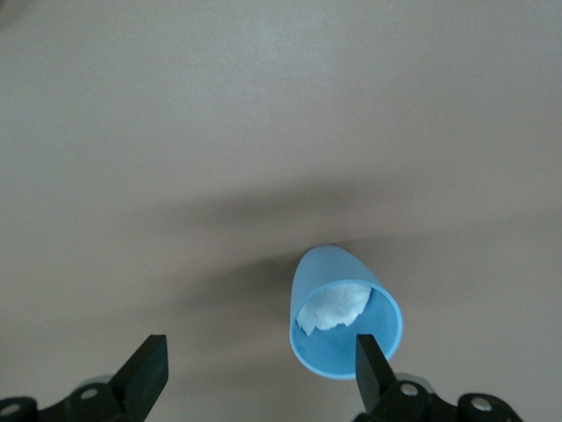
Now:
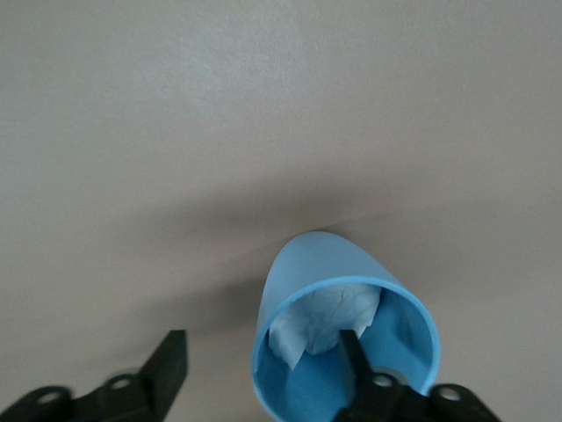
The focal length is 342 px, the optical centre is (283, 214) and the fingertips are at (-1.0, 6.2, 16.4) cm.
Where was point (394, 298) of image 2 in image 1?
[379, 296]
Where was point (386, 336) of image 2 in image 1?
[371, 322]
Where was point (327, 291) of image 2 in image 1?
[335, 288]
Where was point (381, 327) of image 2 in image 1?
[368, 315]
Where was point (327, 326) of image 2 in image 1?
[333, 311]
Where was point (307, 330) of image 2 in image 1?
[318, 312]
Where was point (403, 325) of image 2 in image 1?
[382, 315]
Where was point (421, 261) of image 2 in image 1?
[401, 273]
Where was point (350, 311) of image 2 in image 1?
[349, 302]
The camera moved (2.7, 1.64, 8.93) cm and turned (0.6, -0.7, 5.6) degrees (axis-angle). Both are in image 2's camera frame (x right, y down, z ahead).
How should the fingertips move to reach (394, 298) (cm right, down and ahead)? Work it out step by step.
Match in image 1: (379, 296)
Lens distortion: small
Corrected for the turn = (379, 296) rotated by (-0.6, 0.7, -5.6) degrees = (392, 290)
Parallax in y = 290 − 298 = -8 px, too small to triangulate
Depth by eye ≈ 17.9 cm
Right of the camera = (x − centre x) × depth ÷ focal length = (394 − 283) × 17.9 ÷ 342 = 5.8 cm
Down from the camera = (y − centre y) × depth ÷ focal length = (298 − 214) × 17.9 ÷ 342 = 4.4 cm
From the fingertips = (right, down, depth) − fingertips = (5.8, 4.4, 17.9) − (-1.0, 6.2, 16.4) = (6.8, -1.8, 1.5) cm
Is that point where the fingertips would close? no
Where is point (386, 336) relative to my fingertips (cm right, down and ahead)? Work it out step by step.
Match in image 1: (371, 322)
Lens distortion: small
Corrected for the turn = (371, 322) rotated by (-0.6, 0.7, -5.6) degrees = (386, 317)
Parallax in y = 317 − 336 = -19 px
Pixels from centre = 317 − 214 = 103 px
Depth = (focal length × move down − pixels from centre × move ahead) ÷ parallax = (342 × 1.64 − 103 × 8.93) ÷ (-19) = (560.88 − 919.79) ÷ (-19) = -358.91 ÷ (-19) = 18.9 cm
Right of the camera = (x − centre x) × depth ÷ focal length = (386 − 283) × 18.9 ÷ 342 = 5.7 cm
Down from the camera = (y − centre y) × depth ÷ focal length = (336 − 214) × 18.9 ÷ 342 = 6.7 cm
From the fingertips = (right, down, depth) − fingertips = (5.7, 6.7, 18.9) − (-1.0, 6.2, 16.4) = (6.7, 0.5, 2.5) cm
Is that point where the fingertips would close? no
